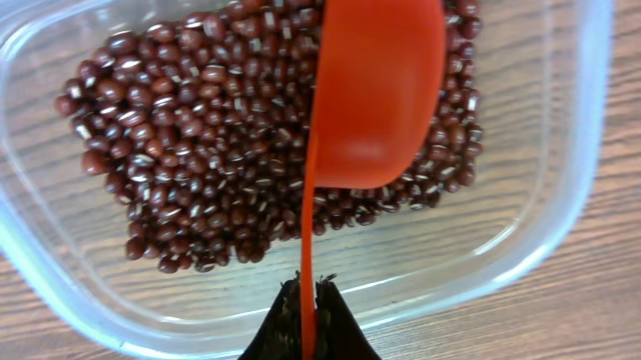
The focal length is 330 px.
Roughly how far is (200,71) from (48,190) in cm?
11.1

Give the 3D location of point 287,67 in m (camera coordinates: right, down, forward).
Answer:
(-0.011, -0.040, 0.116)

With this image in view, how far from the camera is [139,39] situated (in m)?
0.100

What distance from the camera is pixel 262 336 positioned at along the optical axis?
6.2 centimetres

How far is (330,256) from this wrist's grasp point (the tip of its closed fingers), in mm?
89

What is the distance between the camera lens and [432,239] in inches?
7.23

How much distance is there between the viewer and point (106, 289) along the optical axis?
182 mm

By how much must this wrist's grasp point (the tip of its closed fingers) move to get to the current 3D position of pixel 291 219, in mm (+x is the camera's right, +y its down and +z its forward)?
(-10, -18, 39)

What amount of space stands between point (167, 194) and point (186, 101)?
0.116ft

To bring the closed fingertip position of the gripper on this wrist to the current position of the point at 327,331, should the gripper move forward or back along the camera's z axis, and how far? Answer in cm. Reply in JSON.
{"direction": "back", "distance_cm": 3.0}

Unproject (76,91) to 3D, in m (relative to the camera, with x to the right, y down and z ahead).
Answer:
(-0.073, -0.026, 0.097)

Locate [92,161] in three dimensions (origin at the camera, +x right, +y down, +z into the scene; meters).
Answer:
(-0.073, -0.006, 0.105)

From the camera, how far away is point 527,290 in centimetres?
20.4

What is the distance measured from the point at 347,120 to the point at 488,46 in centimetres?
8.7

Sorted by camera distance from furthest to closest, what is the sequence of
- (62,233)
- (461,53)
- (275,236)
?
(62,233) > (275,236) > (461,53)

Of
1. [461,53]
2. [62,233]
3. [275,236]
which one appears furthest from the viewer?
[62,233]

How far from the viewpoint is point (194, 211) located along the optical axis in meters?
0.123

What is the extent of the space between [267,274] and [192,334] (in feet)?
0.216

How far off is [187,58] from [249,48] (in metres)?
0.021

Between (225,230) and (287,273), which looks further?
(287,273)

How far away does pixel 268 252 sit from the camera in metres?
0.179

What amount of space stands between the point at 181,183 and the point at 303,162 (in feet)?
0.155

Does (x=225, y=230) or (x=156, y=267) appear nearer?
(x=225, y=230)

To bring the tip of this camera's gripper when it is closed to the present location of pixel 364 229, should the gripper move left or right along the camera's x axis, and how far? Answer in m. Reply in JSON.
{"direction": "right", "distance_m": 0.025}

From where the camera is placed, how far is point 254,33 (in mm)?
108

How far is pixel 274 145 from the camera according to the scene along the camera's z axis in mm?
128

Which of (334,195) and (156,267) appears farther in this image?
(156,267)
